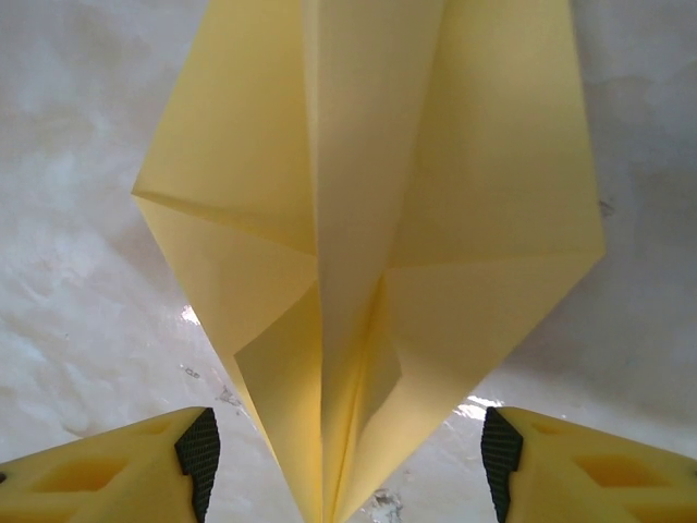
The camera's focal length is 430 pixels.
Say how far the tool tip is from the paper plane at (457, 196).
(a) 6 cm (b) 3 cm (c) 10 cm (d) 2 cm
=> a
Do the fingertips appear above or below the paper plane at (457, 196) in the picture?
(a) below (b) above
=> a
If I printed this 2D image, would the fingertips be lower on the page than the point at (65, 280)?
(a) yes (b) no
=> a
